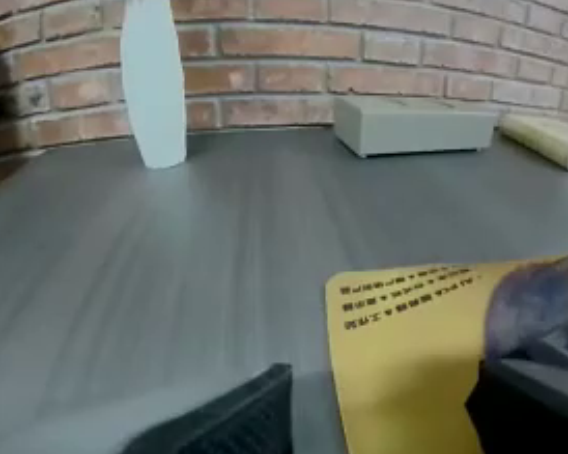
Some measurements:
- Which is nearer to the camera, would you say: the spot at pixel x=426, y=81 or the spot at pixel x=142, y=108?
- The spot at pixel x=142, y=108
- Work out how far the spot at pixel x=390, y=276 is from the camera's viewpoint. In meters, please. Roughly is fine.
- 0.21 m
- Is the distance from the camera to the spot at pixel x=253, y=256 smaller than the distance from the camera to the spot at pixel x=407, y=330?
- No
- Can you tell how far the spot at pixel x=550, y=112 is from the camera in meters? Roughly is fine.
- 0.55 m
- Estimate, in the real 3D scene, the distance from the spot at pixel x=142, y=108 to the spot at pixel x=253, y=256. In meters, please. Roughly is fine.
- 0.26 m
